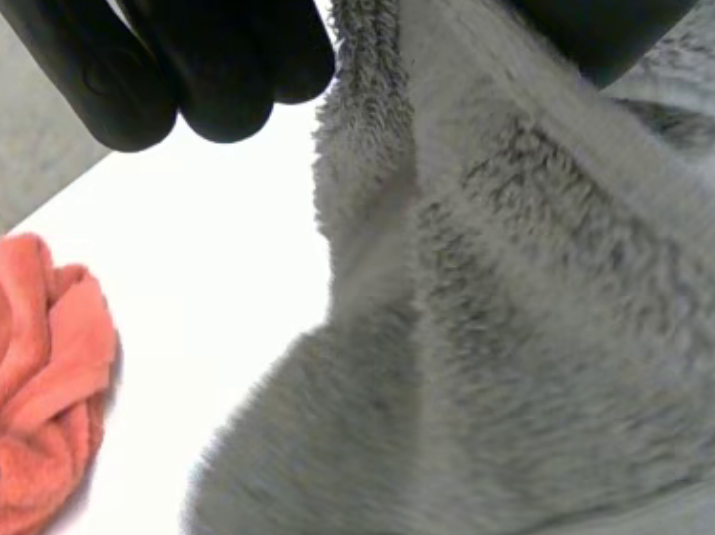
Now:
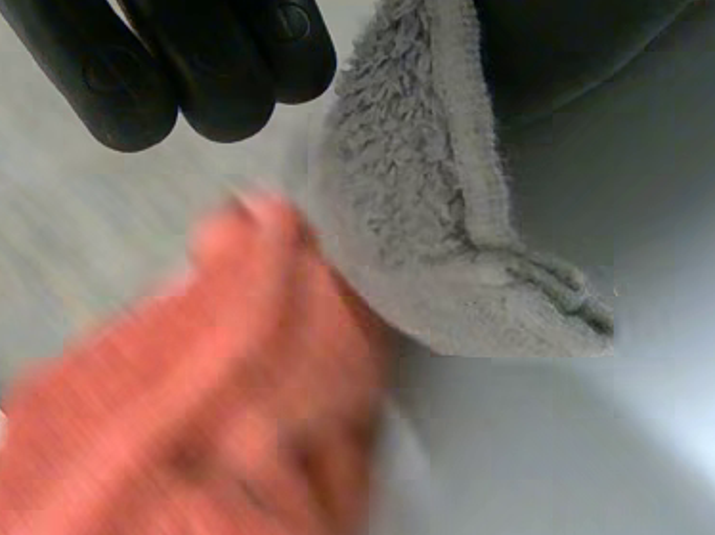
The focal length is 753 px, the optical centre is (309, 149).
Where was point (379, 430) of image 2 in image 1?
[105, 401]
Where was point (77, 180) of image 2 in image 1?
out of view
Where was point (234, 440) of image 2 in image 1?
[17, 413]
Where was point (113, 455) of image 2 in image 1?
out of view
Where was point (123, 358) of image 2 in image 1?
out of view
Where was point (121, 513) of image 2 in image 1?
out of view
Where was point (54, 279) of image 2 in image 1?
out of view
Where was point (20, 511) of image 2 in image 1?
out of view
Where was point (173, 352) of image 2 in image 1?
out of view
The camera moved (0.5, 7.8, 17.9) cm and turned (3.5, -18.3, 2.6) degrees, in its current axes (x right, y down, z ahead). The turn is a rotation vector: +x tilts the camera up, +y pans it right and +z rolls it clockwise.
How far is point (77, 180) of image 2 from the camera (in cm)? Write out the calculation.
Same point in image 1: out of view, so can't triangulate
Estimated depth ~ 53.1 cm
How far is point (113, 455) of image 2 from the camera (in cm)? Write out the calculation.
Same point in image 1: out of view, so can't triangulate
Estimated depth ~ 21.2 cm
